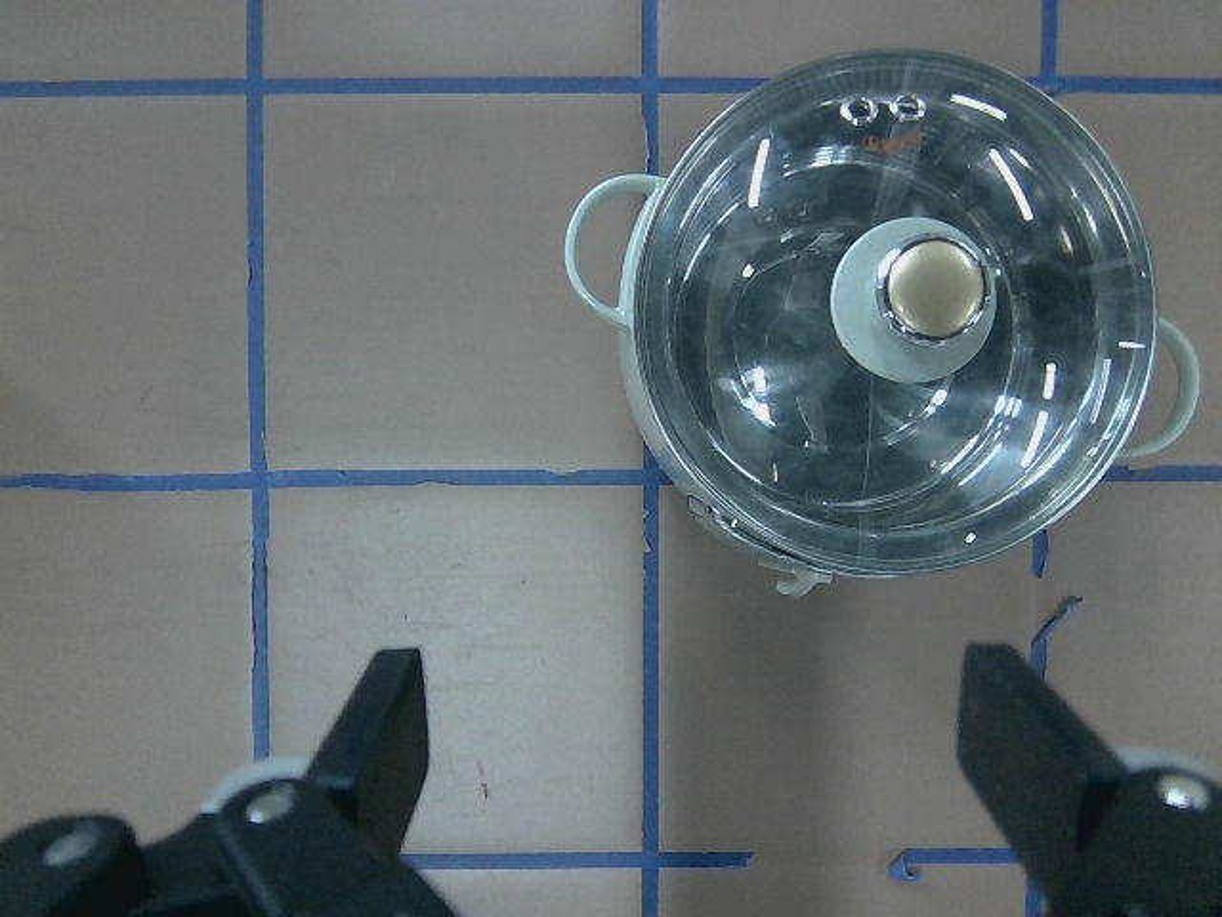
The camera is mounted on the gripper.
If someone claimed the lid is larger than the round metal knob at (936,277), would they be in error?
no
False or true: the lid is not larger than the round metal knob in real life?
false
